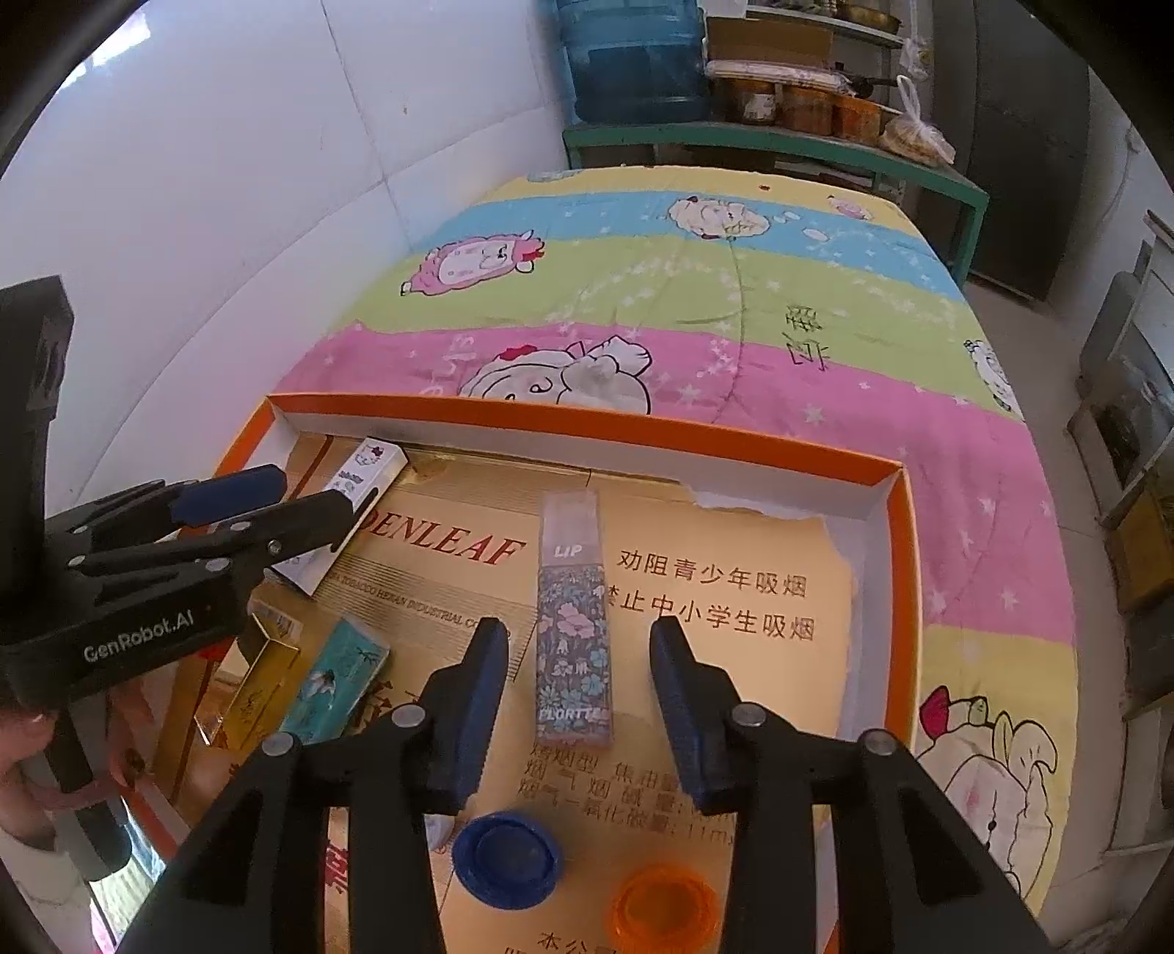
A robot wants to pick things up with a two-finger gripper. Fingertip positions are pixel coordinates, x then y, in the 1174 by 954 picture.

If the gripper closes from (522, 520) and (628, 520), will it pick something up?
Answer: Yes

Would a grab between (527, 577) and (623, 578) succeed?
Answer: Yes

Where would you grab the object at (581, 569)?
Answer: [[513, 625], [647, 613]]

